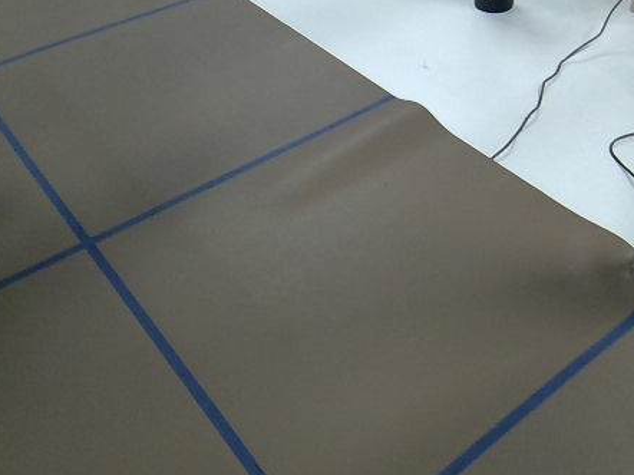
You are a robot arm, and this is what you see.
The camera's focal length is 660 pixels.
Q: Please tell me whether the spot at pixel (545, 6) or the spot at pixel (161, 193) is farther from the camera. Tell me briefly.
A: The spot at pixel (545, 6).
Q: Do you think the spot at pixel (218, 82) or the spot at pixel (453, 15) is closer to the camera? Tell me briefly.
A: Closer: the spot at pixel (218, 82)
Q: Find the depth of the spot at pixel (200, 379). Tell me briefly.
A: 0.545m.
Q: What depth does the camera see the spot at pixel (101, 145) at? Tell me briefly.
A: The camera is 0.786m from the spot at pixel (101, 145).
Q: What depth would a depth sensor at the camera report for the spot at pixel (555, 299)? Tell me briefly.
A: That's 0.579m.
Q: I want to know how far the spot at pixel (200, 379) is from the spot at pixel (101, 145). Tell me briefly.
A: 0.361m or so.
